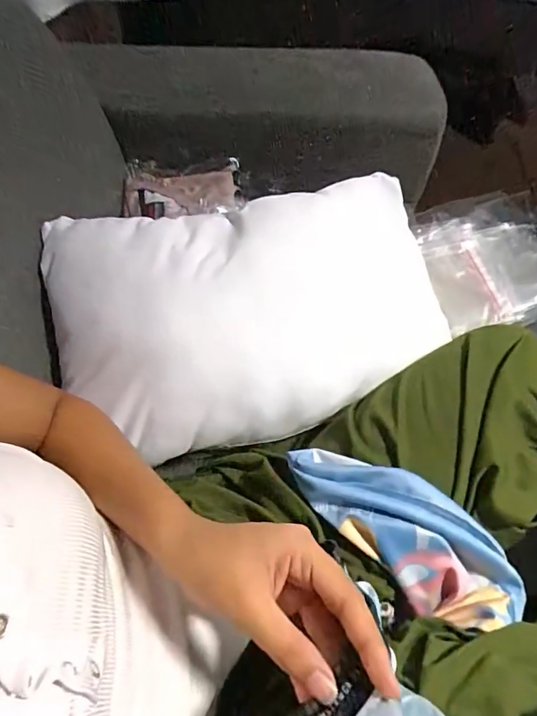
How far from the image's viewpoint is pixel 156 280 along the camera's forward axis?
0.437 metres

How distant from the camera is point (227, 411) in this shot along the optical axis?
44.8 centimetres

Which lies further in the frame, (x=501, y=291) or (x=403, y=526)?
(x=501, y=291)

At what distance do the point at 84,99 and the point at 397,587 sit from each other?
75.8 centimetres

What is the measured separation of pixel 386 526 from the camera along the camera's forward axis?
16.04 inches

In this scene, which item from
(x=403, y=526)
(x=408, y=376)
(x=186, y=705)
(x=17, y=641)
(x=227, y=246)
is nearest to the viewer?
(x=17, y=641)

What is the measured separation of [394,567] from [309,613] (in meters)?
0.189

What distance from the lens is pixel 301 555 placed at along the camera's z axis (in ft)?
0.767

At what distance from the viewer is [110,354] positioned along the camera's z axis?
422mm

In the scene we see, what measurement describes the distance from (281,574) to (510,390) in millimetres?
318

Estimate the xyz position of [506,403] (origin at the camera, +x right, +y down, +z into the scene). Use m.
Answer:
(0.232, 0.044, 0.433)

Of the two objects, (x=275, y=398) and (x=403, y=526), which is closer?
(x=403, y=526)

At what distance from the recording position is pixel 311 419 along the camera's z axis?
1.658 feet

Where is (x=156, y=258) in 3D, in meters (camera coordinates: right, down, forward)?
(-0.112, -0.100, 0.447)

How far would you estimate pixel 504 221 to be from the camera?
67.1cm

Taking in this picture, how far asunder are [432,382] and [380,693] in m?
0.369

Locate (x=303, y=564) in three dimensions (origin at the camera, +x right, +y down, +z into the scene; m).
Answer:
(0.018, 0.108, 0.232)

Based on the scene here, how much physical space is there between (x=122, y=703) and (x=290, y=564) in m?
0.138

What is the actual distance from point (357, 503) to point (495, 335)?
236 millimetres

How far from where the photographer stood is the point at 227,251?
0.448 meters

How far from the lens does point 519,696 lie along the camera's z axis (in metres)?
0.342

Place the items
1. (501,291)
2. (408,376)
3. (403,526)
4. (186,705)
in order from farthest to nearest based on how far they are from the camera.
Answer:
(501,291), (408,376), (403,526), (186,705)

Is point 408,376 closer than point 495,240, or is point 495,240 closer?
point 408,376
